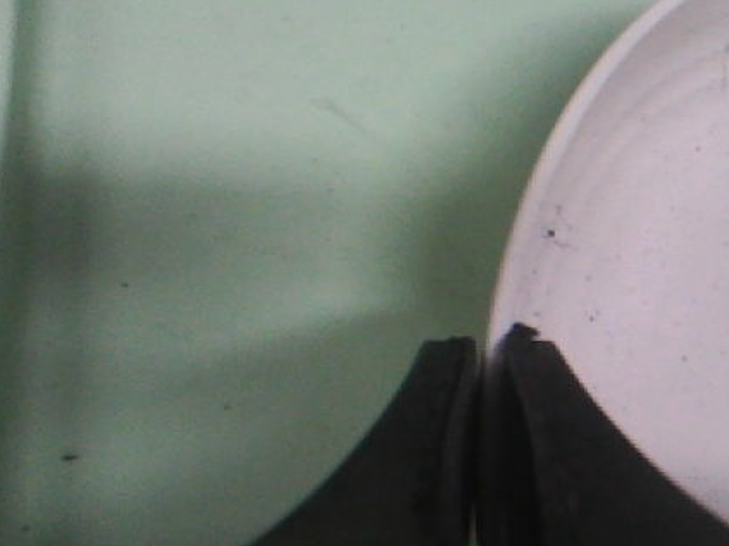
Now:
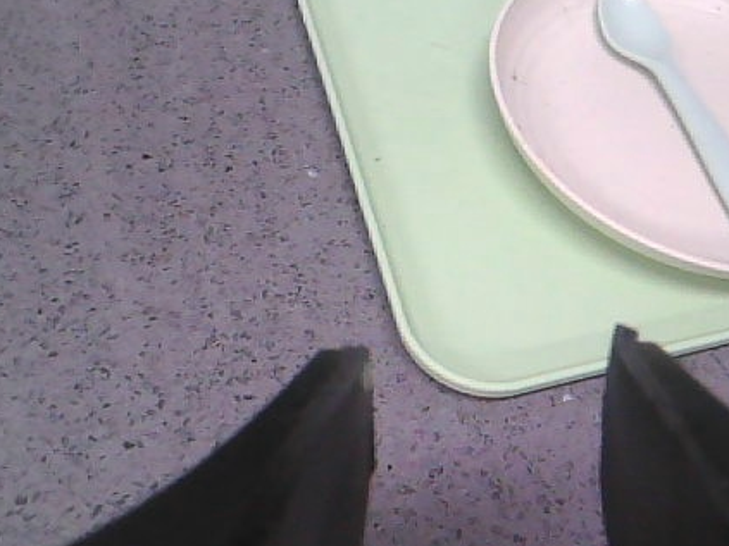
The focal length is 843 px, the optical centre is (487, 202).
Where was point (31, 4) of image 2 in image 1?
out of view
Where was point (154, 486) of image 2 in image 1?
out of view
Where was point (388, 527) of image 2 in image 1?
out of view
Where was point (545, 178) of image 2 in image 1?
out of view
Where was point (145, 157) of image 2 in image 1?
out of view
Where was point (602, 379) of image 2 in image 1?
out of view
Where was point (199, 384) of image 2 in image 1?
out of view
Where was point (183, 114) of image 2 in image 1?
out of view
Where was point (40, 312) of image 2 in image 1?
out of view
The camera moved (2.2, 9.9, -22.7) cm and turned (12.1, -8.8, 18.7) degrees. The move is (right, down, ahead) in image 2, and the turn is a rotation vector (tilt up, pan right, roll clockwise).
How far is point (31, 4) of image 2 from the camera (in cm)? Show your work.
In image 1: out of view, so can't triangulate
Estimated depth ~ 37.3 cm
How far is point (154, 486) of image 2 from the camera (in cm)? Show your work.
In image 1: out of view, so can't triangulate
Estimated depth ~ 25.8 cm
